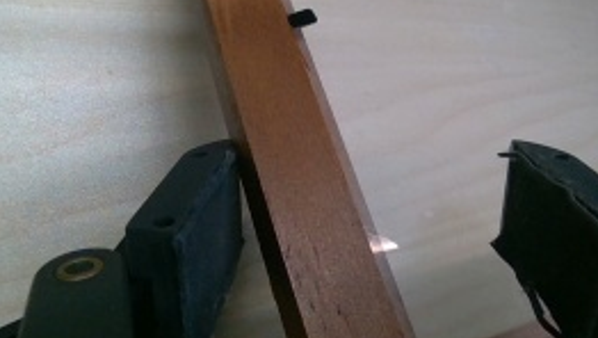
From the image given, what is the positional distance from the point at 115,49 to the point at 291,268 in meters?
0.081

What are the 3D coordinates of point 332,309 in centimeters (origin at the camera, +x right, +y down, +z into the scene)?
(0.5, 2.1, 7.3)

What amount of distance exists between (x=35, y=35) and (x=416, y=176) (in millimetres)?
108

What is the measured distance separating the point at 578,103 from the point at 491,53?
48 mm

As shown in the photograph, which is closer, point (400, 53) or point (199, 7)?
point (199, 7)

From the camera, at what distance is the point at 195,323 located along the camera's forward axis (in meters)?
0.073

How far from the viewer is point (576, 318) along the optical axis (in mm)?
74

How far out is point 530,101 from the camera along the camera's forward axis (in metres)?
0.187

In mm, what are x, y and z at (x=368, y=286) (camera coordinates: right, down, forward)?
(11, 18, 75)

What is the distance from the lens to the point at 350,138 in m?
0.145

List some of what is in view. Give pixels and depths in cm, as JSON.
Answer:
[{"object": "lid", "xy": [286, 163], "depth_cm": 8.1}]

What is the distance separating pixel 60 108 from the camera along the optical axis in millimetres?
115

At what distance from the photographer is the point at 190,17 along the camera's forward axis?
136 millimetres

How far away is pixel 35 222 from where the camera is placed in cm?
10.6

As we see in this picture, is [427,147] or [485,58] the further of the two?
[485,58]

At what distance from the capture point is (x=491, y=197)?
0.531 feet

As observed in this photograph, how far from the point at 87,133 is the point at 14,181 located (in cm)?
1.8

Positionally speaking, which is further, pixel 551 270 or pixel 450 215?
pixel 450 215
